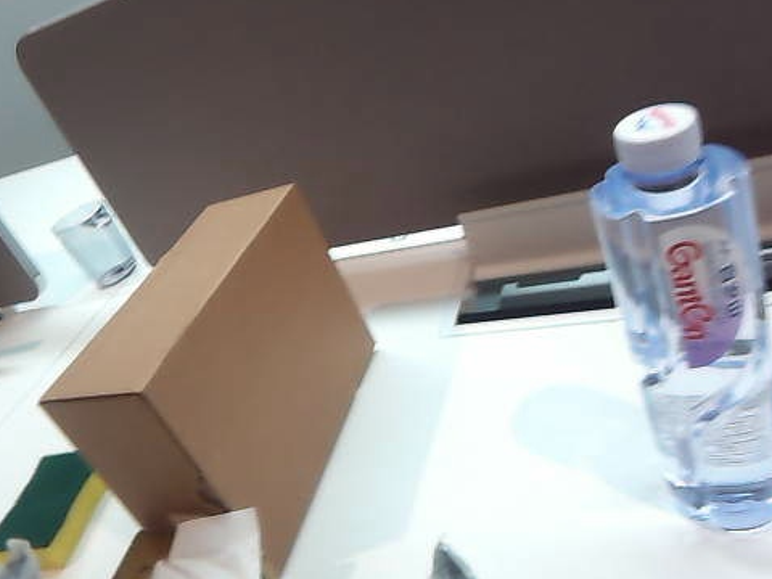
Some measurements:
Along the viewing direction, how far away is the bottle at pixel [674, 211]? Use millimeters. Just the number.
292
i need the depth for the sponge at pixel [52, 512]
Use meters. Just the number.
0.599
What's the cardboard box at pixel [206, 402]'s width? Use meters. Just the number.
0.240
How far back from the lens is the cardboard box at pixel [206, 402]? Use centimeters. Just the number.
44.5
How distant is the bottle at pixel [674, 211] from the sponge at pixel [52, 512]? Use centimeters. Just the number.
51.8
